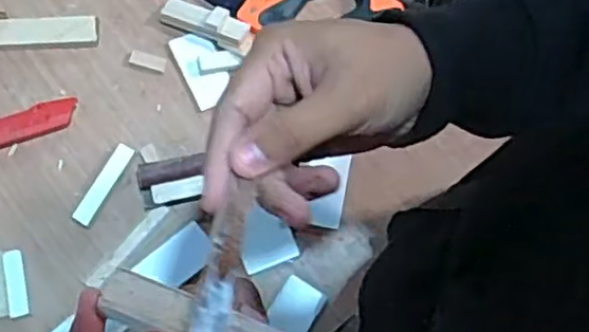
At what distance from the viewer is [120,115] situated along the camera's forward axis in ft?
2.453

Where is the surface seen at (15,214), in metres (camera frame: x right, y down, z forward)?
(-0.283, 0.049, 0.721)

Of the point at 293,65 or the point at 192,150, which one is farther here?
the point at 192,150

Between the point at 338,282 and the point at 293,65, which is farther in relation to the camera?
the point at 338,282

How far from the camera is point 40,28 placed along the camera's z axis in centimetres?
75.4

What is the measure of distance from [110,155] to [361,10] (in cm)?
30.8

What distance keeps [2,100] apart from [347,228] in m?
0.387

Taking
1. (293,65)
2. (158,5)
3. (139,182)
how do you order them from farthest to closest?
(158,5)
(139,182)
(293,65)

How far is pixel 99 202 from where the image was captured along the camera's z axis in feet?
2.349

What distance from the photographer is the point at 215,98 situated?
0.754 metres

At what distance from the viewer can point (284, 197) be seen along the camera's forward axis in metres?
0.315

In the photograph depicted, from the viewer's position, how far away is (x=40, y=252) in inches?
28.19

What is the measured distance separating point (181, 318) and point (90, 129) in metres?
0.504

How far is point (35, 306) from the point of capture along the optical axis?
0.700 meters

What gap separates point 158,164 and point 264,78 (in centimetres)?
40.7

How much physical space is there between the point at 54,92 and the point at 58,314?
0.230 meters

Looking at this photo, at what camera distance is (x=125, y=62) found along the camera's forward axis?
2.487 feet

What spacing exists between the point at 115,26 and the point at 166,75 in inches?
3.16

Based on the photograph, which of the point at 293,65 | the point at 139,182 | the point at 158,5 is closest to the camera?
the point at 293,65

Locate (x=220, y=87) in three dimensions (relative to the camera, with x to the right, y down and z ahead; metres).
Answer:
(-0.078, -0.083, 0.754)

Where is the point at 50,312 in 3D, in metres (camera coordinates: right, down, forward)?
(-0.237, 0.142, 0.695)

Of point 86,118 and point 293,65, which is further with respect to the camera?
point 86,118

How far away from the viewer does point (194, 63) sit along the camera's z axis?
0.761m
